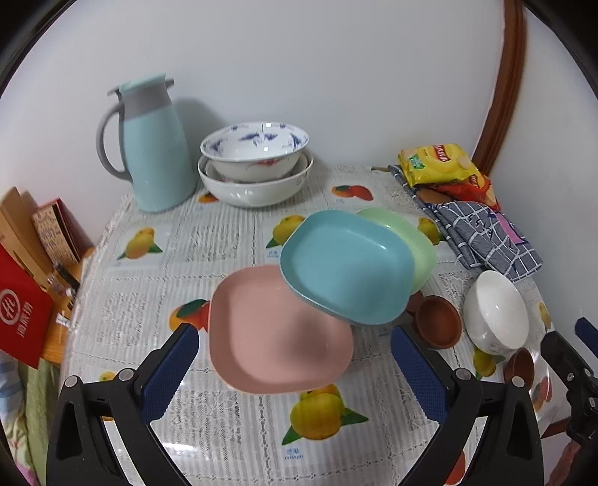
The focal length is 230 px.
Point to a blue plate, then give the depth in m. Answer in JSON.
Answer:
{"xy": [346, 264], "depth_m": 0.261}

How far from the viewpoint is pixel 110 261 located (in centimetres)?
28.0

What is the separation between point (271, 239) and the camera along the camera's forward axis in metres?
0.319

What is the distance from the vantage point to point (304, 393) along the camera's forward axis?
0.659 feet

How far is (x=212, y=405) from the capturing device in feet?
0.606

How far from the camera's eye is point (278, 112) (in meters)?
0.395

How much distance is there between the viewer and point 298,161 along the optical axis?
374mm

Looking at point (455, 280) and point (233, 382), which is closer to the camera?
point (233, 382)

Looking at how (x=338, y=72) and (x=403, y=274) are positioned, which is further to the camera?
(x=338, y=72)

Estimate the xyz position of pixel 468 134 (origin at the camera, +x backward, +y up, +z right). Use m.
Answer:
(-0.456, 0.369, 0.508)

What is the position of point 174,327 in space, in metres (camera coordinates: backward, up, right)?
(-0.232, -0.078, -0.140)

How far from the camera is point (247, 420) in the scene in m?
0.179

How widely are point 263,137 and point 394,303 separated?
377 millimetres

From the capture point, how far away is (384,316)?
0.663 feet

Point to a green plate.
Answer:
[409,239]

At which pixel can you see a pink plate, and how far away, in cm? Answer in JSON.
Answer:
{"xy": [279, 331], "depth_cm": 23.7}

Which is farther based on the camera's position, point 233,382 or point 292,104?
point 292,104

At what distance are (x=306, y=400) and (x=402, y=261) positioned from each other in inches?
7.32

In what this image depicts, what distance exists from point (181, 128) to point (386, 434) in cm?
51.6

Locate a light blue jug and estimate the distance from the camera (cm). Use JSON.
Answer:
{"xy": [150, 146], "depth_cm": 27.1}

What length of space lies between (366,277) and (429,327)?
0.103 metres
